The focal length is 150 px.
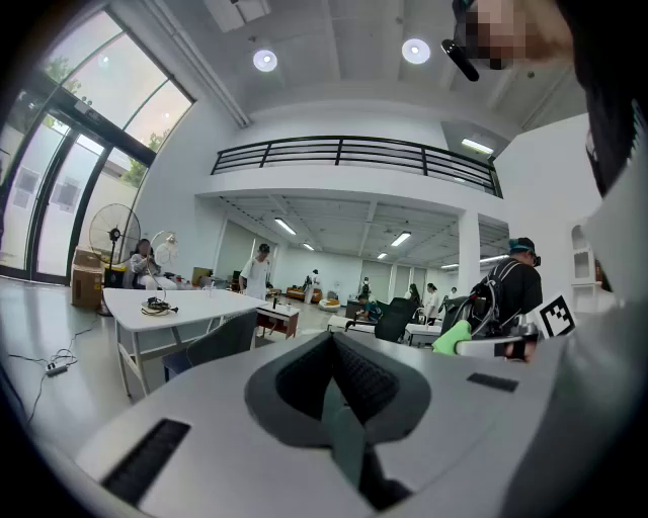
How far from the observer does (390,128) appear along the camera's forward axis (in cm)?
248.7

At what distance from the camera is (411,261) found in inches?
228.28

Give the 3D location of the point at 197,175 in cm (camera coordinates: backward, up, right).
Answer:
(-270.9, 196.6, -302.3)

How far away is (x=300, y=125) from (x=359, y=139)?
4.968 ft

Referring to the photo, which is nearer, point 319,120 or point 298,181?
point 298,181

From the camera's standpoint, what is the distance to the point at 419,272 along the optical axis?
580.0cm

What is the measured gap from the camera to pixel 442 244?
4.19 meters

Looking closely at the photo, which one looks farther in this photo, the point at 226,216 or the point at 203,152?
the point at 226,216

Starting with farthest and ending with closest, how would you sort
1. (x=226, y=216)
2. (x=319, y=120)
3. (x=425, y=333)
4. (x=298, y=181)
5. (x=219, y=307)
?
(x=226, y=216)
(x=319, y=120)
(x=298, y=181)
(x=425, y=333)
(x=219, y=307)

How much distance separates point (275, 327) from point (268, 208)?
309.2cm

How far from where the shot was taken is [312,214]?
12.967ft

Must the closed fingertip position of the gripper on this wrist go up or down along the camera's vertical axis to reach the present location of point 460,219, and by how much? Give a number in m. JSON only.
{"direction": "up", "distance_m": 0.708}

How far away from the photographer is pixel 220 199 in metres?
3.51

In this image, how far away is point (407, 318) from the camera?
1183mm

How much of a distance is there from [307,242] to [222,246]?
3.15m

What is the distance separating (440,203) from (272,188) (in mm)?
2702

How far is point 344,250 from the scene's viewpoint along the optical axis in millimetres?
6171

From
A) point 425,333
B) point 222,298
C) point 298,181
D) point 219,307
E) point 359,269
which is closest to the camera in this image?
point 219,307

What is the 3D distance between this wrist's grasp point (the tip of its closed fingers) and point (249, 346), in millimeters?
998

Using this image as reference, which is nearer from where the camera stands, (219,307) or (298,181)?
(219,307)

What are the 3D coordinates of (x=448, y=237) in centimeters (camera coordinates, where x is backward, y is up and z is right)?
(-353.2, 59.0, 333.9)

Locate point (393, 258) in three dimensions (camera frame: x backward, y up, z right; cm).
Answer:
(-586.8, 0.7, 270.2)

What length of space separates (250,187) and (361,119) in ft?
9.10

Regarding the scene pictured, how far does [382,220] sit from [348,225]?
1.00 metres

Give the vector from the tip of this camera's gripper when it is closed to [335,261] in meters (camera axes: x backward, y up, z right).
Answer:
(-6.069, -0.063, 0.373)

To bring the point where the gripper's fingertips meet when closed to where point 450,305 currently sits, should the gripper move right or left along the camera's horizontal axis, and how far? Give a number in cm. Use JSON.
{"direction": "right", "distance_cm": 141.6}

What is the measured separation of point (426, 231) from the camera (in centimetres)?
355.7
